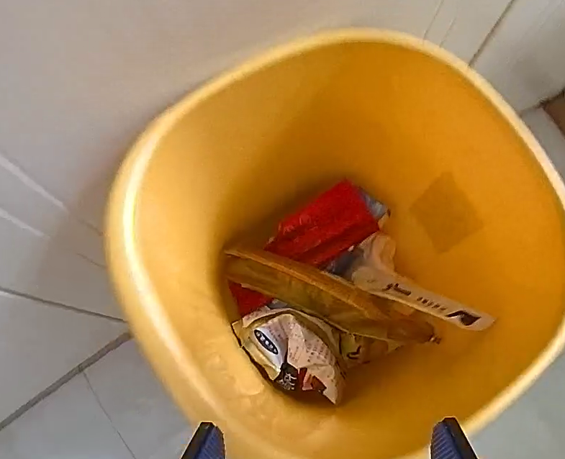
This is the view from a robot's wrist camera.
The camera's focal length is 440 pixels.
- Could you figure out which of pixel (302, 186) and pixel (7, 67) is farther away? Answer in JSON.
- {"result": "pixel (302, 186)"}
- Does pixel (211, 391) or pixel (75, 408) sit farther from the camera? Answer in JSON.
- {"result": "pixel (75, 408)"}
- If I'm looking through this camera, how far away is pixel (37, 266) (millimetres)? Answer in JSON.
- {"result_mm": 278}
- How far is pixel (37, 359) from where the picture was taken (millimetres)? Answer in JSON.
- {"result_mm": 443}
- What's the distance to pixel (86, 255) from the camera position (millimetres)? Answer in JSON.
- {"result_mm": 318}
- distance from pixel (75, 408) to pixel (211, 391) (millimetres)? Answer in JSON.
- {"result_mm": 582}
